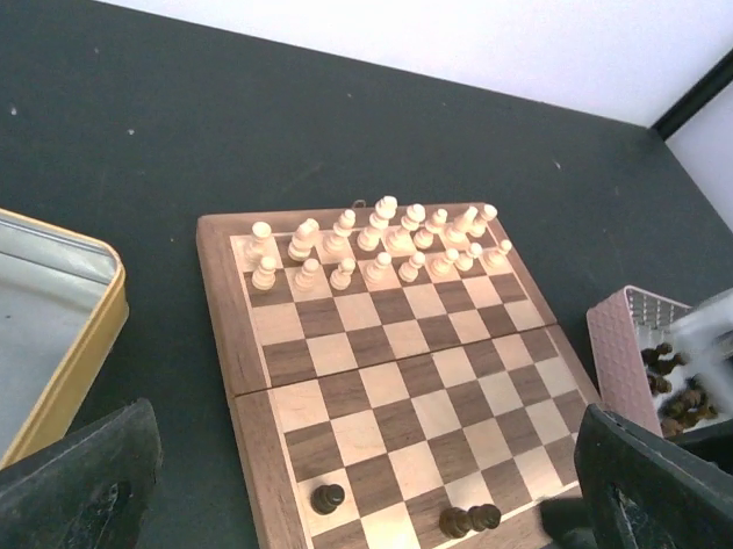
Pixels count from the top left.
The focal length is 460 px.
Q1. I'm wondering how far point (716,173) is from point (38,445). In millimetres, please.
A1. 965 mm.

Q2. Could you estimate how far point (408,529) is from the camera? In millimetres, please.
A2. 269 mm.

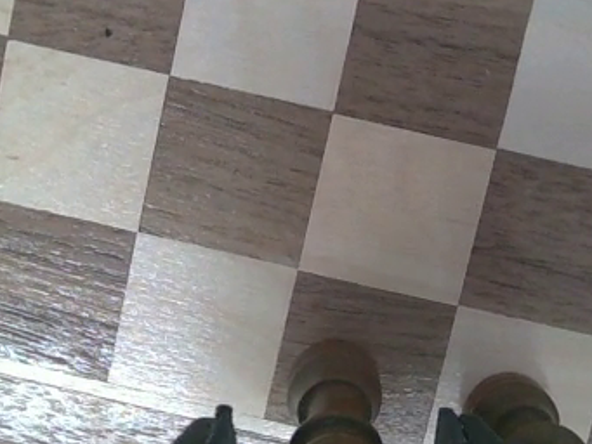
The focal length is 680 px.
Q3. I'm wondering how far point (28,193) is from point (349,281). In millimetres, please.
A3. 62 mm.

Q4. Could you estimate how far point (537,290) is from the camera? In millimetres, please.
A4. 125 mm.

